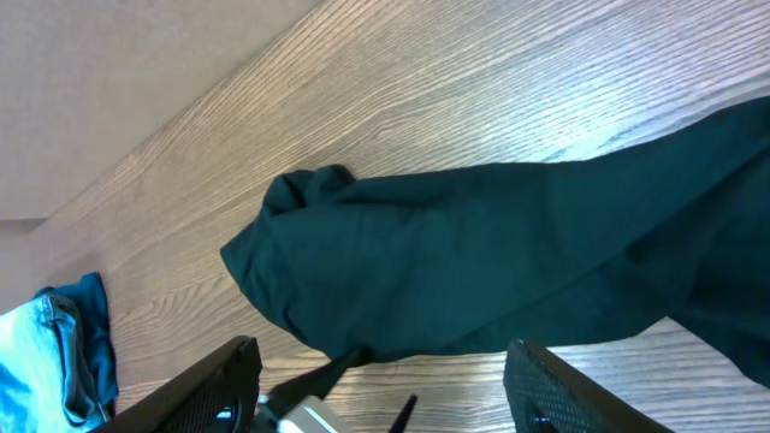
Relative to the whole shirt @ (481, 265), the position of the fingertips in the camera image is lower.
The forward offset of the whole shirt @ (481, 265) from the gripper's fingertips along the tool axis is 0.20 metres.
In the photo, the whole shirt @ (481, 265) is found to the right of the gripper.
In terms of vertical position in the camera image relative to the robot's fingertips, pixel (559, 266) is further up.
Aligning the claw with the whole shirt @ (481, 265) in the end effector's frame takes 0.08 metres to the right and 0.10 metres down.
